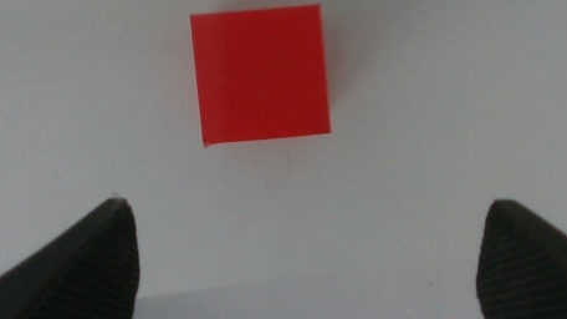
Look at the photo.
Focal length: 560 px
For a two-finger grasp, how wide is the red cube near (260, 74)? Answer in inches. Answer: 1.9 inches
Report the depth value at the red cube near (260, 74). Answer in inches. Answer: 8.3 inches
